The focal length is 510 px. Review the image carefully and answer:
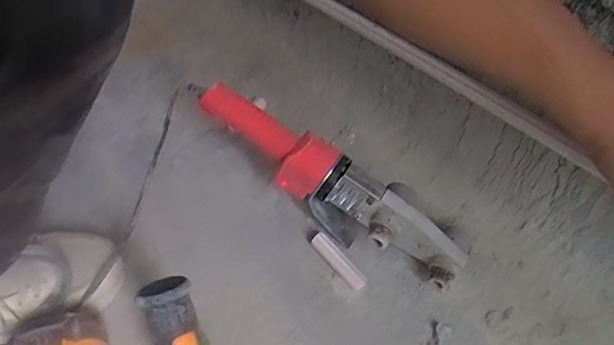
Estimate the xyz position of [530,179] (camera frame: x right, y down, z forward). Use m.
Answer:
(0.241, 0.008, 0.548)

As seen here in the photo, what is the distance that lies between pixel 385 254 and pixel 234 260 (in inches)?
7.04

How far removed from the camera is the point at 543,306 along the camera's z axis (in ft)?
1.818

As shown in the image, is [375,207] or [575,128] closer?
[575,128]

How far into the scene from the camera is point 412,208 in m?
0.543

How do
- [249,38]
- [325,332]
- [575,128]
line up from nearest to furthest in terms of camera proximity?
[575,128]
[325,332]
[249,38]

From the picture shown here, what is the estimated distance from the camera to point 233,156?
0.687 m

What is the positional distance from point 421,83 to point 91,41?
418mm

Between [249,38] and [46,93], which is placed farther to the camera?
[249,38]

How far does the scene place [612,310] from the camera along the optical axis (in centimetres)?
52.6

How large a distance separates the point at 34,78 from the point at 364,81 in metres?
0.483

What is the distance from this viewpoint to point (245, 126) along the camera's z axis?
0.574 m

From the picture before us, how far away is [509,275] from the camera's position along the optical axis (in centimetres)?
57.4

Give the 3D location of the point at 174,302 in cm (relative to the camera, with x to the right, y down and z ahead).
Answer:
(-9.3, 9.1, 35.6)

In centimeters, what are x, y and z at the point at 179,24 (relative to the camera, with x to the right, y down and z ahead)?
(-22.2, -25.8, 88.1)

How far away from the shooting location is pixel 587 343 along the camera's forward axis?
522mm

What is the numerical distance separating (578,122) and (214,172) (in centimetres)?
43.4

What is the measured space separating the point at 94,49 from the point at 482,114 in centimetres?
40.3

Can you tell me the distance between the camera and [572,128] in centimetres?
44.0

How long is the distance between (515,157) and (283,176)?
25.2 centimetres

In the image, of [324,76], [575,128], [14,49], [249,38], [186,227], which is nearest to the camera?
[14,49]

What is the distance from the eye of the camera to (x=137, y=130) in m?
0.743
